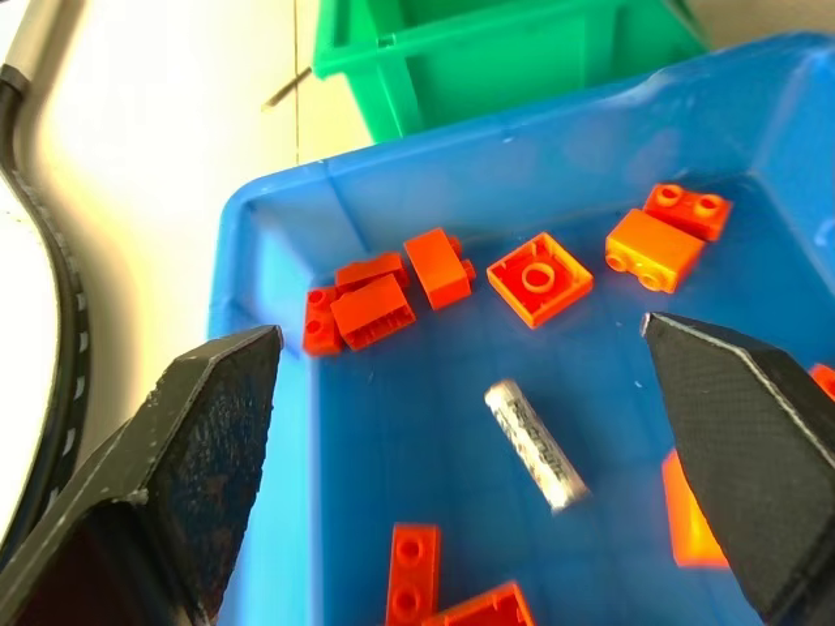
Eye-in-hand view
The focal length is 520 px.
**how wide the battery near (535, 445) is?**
Approximately 14 mm

